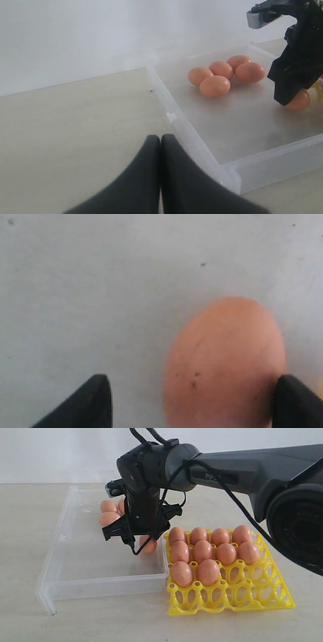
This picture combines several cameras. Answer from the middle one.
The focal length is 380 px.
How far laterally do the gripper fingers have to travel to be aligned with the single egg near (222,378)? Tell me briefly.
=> Estimate: 0.3 inches right.
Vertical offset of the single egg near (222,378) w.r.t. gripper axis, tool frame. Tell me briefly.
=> Estimate: 0.3 inches up.
